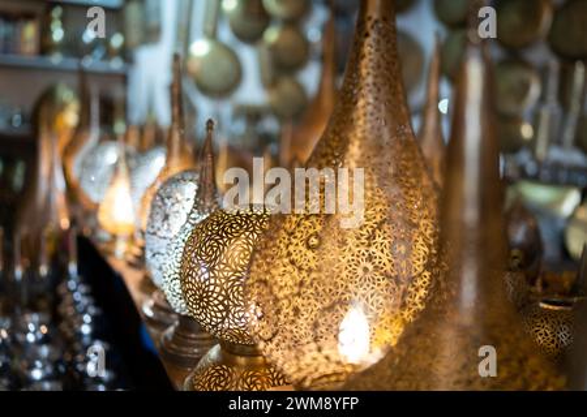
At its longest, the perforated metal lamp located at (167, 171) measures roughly 1.4 feet.
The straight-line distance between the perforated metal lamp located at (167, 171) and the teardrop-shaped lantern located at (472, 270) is 2.8 feet.
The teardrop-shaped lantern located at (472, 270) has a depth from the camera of 3.2 feet.
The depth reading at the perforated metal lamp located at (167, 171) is 5.7 feet.
